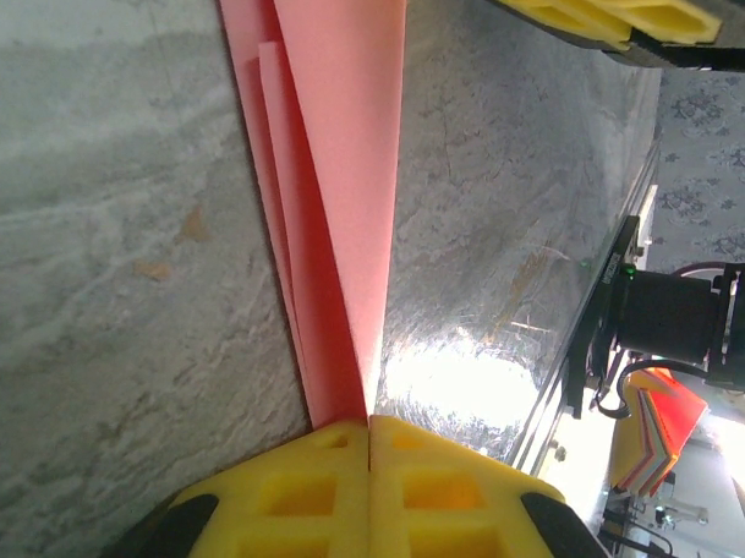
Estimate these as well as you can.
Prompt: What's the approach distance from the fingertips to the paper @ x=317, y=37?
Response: 0.4 inches

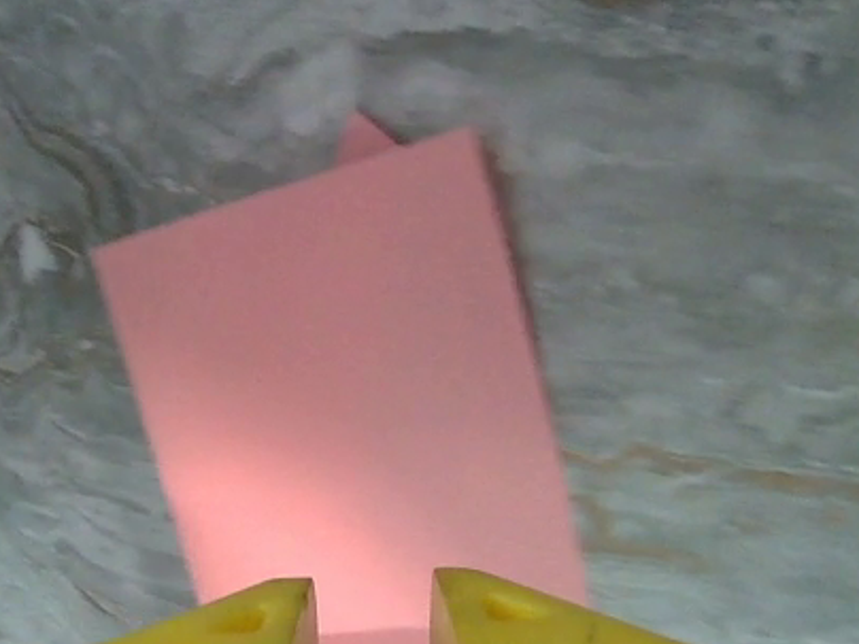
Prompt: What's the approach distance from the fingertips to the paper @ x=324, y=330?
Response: 3.5 inches

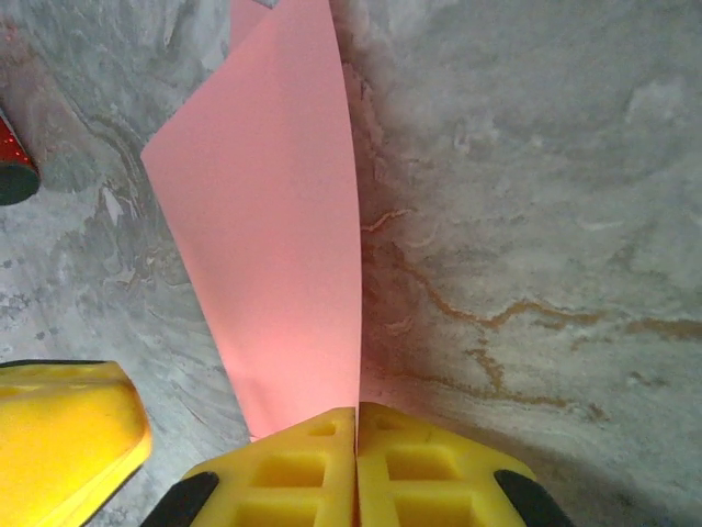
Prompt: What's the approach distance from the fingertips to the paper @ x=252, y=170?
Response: 1.4 inches

